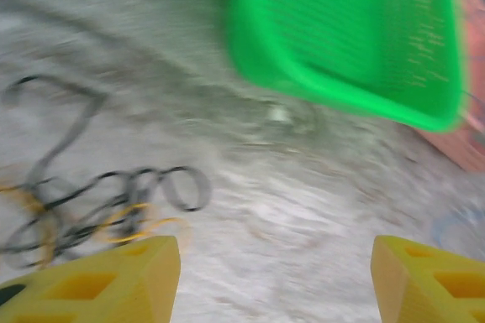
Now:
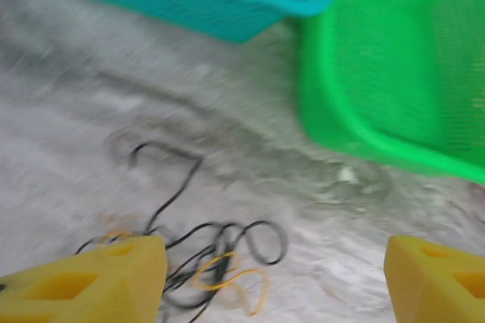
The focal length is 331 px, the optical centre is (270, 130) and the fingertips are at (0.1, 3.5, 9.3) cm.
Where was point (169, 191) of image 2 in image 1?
[63, 135]
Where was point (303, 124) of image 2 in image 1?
[233, 58]
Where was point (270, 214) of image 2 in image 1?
[192, 158]
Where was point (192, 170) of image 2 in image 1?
[94, 110]
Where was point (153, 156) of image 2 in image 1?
[42, 93]
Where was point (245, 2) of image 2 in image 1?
out of view
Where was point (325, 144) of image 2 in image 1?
[256, 81]
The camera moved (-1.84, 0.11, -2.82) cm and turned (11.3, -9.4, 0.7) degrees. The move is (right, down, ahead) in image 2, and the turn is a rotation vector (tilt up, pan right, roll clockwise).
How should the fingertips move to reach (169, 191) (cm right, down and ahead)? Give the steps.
Same point in image 1: (63, 135)
Lens distortion: small
Without the rotation = (63, 135) rotated by (-11.3, 9.4, -0.7) degrees = (129, 200)
Parallax in x = 129 - 169 = -40 px
Pixels from centre = 129 - 270 = -141 px
Depth = (focal length * move right - pixels from centre * move ahead) / parallax = (331 * (-1.84) - (-141) * (-2.82)) / (-40) = (-609.04 - 397.62) / (-40) = -1006.66 / (-40) = 25.2 cm
Right of the camera = (x - centre x) * depth / focal length = (169 - 270) * 25.2 / 331 = -7.7 cm
Down from the camera = (y - centre y) * depth / focal length = (191 - 130) * 25.2 / 331 = 4.6 cm
Offset = (right, down, depth) - fingertips = (-7.7, 4.6, 25.2) - (0.1, 3.5, 9.3) = (-7.8, 1.1, 15.9) cm
Between the fingers? no
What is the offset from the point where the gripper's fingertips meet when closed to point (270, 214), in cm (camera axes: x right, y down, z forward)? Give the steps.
Same point in image 1: (192, 158)
Lens distortion: small
Without the rotation = (192, 158) rotated by (-11.3, 9.4, -0.7) degrees = (247, 225)
Parallax in x = 247 - 270 = -23 px
Pixels from centre = 247 - 270 = -23 px
Depth = (focal length * move right - pixels from centre * move ahead) / parallax = (331 * (-1.84) - (-23) * (-2.82)) / (-23) = (-609.04 - 64.86) / (-23) = -673.9 / (-23) = 29.3 cm
Right of the camera = (x - centre x) * depth / focal length = (270 - 270) * 29.3 / 331 = 0.0 cm
Down from the camera = (y - centre y) * depth / focal length = (214 - 130) * 29.3 / 331 = 7.4 cm
Offset = (right, down, depth) - fingertips = (0.0, 7.4, 29.3) - (0.1, 3.5, 9.3) = (-0.1, 3.9, 20.0) cm
Between the fingers? no
